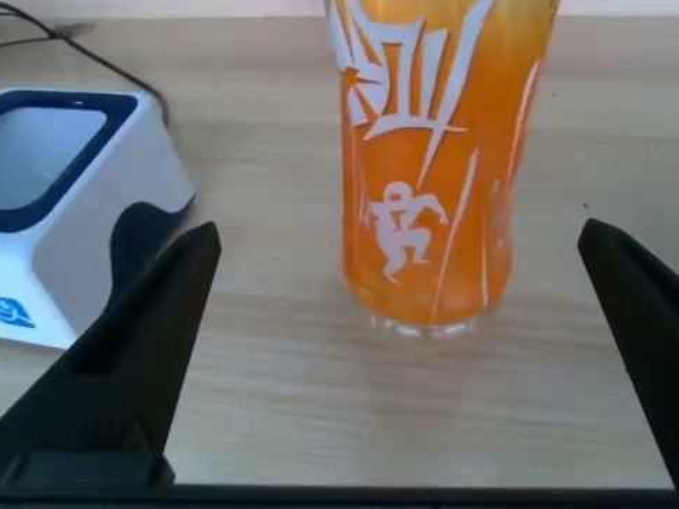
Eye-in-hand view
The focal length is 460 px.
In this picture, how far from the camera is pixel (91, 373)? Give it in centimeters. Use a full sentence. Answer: The camera sees pixel (91, 373) at a depth of 7.9 cm.
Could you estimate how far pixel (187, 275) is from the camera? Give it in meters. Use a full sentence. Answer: From the viewpoint of this photo, pixel (187, 275) is 0.101 m away.
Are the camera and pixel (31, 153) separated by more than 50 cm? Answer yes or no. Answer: No
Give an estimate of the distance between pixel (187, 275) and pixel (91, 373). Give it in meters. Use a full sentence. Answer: The 3D distance between pixel (187, 275) and pixel (91, 373) comes to 0.029 m.
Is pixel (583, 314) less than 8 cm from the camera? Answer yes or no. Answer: No
